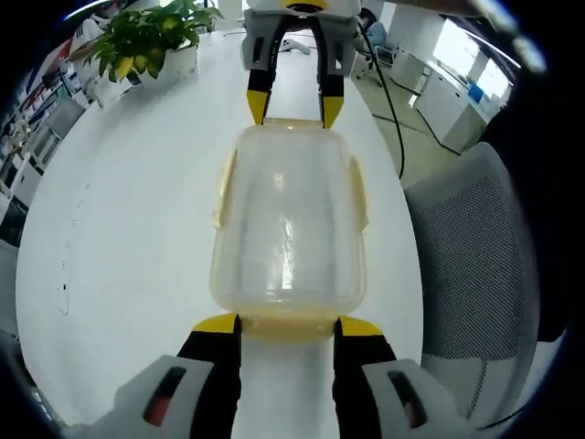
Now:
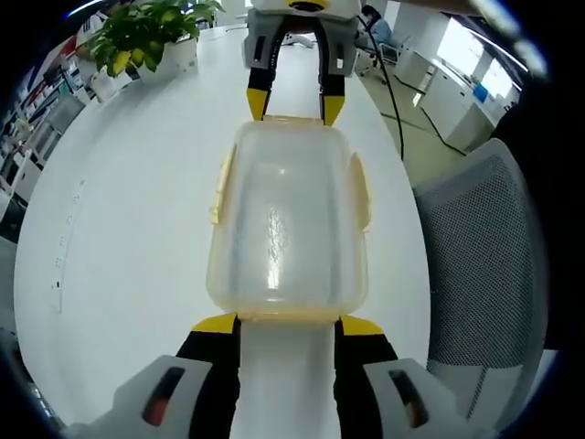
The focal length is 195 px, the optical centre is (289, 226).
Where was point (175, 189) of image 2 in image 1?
[177, 194]
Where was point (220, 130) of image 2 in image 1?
[220, 136]
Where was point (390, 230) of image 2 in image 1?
[383, 231]
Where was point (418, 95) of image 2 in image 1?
[413, 97]
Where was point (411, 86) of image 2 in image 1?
[407, 88]
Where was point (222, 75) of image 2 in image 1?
[220, 81]
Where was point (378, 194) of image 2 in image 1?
[372, 197]
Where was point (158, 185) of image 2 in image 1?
[161, 189]
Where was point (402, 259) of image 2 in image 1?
[395, 259]
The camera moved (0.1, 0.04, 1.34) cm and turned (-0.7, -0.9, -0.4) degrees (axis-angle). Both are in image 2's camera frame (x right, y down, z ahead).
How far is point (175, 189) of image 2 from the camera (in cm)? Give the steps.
Same point in image 1: (177, 194)
Lens distortion: too large to triangulate
Depth by eye ~ 21.7 cm
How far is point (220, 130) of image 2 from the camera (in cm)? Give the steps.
Same point in image 1: (220, 136)
Lens distortion: too large to triangulate
Depth by eye ~ 26.2 cm
